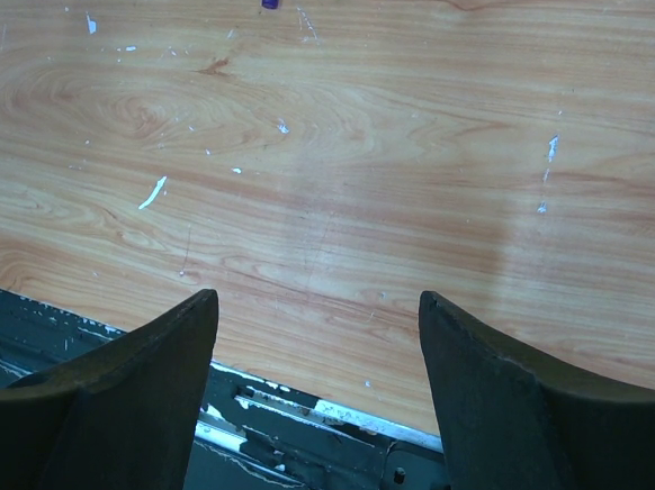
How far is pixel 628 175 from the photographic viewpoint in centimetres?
22.5

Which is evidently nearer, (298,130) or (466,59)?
(466,59)

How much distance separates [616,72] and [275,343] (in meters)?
0.251

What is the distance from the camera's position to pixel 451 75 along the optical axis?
0.247m

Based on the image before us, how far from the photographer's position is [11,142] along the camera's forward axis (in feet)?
1.174

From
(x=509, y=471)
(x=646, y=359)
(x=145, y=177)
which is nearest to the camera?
(x=509, y=471)

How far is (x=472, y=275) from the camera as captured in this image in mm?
253

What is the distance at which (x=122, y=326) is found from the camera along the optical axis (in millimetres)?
337

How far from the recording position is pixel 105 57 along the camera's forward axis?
1.053 ft

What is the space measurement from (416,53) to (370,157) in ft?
0.213

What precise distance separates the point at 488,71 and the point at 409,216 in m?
0.091

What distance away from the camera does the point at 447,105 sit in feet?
0.818

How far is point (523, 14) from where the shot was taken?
233mm

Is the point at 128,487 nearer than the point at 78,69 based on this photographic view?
Yes

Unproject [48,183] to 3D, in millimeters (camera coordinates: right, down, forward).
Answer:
(-226, -50, 349)

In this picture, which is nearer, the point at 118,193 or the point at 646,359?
the point at 646,359

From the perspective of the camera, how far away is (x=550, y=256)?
0.785ft

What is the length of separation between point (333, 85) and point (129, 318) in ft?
0.753

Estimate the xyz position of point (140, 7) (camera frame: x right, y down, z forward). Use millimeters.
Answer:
(-134, -170, 308)

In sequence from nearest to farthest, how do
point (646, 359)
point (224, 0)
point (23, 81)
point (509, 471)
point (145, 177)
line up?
point (509, 471)
point (646, 359)
point (224, 0)
point (145, 177)
point (23, 81)

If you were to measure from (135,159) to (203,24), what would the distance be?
107 mm

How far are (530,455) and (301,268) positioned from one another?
0.724 ft

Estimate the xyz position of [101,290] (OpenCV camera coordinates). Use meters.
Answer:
(-0.178, 0.036, 0.340)
